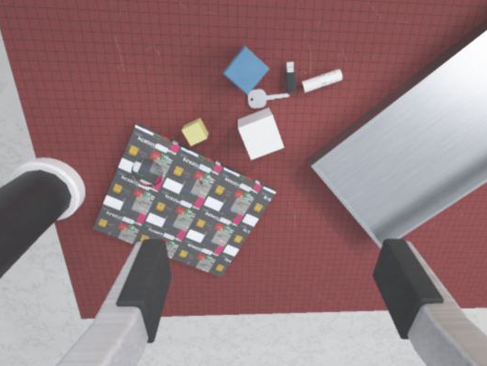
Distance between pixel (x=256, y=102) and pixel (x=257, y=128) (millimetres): 47
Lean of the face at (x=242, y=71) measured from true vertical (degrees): 90
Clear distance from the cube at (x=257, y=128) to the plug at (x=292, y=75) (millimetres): 30
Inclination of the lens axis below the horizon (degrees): 64
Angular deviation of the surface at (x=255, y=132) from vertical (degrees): 90
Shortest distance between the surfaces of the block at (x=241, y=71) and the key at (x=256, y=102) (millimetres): 5
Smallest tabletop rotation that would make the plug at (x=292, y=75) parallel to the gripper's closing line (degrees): 84
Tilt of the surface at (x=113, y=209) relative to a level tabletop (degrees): 0
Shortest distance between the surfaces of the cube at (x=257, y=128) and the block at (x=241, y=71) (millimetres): 33
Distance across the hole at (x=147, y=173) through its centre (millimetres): 43
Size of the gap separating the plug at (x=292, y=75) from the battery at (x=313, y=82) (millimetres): 7
